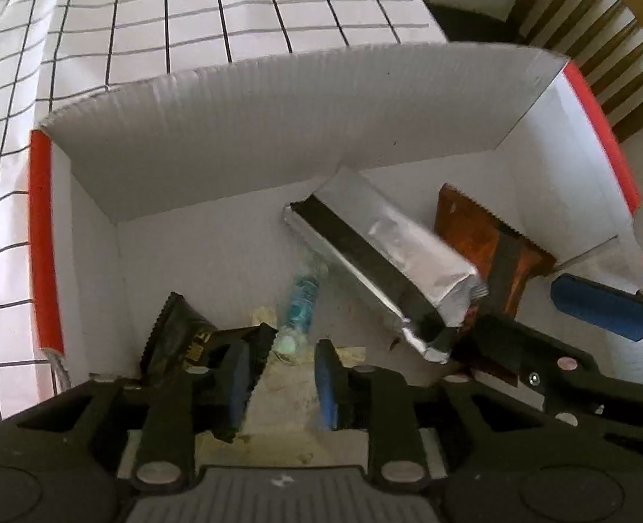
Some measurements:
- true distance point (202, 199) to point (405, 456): 20.6 cm
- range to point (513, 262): 21.2 cm
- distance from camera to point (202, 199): 23.9 cm
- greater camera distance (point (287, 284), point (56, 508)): point (287, 284)
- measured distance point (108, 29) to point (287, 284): 26.1 cm
